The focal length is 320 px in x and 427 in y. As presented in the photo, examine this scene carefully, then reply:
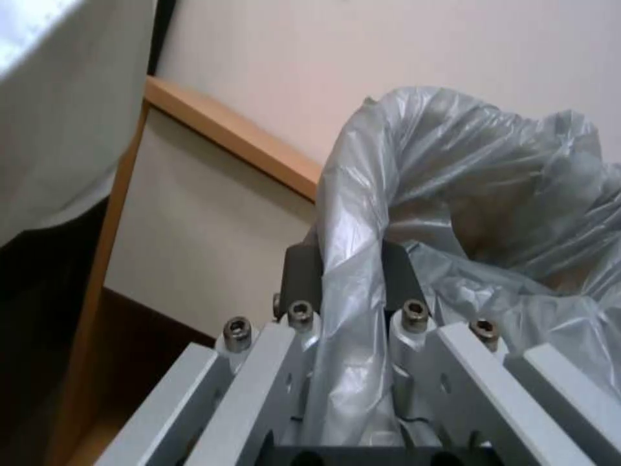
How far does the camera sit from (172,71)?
1.864 ft

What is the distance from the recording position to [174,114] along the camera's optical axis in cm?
26.9

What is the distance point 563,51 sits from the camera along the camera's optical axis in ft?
2.132

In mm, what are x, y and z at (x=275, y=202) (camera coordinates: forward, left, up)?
(309, 35, 22)

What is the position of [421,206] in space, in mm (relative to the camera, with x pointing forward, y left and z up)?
(144, -50, 9)

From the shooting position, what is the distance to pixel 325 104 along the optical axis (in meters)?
0.613

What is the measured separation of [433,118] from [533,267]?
8.9cm

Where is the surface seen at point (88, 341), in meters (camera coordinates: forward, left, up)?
(0.314, 0.226, -0.083)

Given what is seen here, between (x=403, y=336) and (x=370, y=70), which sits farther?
(x=370, y=70)

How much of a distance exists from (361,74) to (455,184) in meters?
0.526

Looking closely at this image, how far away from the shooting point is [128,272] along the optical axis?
1.003 feet

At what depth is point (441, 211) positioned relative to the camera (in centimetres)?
14.6

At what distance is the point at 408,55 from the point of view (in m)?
0.615

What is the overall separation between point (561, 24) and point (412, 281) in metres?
0.788

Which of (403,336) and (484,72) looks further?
(484,72)

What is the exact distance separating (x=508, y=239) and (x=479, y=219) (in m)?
0.019

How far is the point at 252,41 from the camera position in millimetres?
575

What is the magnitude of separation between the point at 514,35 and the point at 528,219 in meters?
0.649

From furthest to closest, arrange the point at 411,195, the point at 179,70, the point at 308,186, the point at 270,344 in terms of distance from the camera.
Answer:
the point at 179,70
the point at 308,186
the point at 411,195
the point at 270,344

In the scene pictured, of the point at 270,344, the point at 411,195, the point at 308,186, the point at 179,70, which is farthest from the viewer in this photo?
the point at 179,70

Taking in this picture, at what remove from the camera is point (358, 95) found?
61.9cm

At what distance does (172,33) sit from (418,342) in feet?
2.023

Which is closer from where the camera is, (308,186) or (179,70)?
(308,186)
